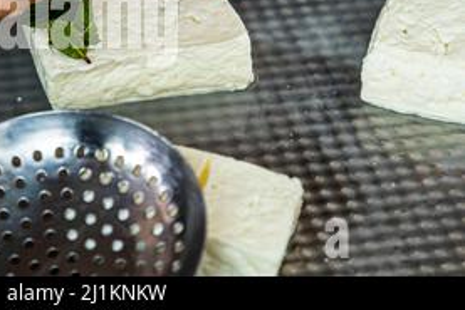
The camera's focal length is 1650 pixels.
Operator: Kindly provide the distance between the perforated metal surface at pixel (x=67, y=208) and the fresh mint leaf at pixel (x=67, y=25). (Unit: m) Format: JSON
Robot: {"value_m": 0.137}
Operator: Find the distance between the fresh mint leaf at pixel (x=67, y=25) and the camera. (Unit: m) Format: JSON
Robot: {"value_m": 0.930}
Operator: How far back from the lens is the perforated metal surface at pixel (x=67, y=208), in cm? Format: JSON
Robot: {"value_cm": 83.0}
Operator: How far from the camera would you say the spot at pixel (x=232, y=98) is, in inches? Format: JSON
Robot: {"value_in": 37.2}
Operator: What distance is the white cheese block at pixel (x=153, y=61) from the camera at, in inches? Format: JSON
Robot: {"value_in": 36.4}
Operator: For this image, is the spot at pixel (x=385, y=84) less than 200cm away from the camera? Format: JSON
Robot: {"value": true}
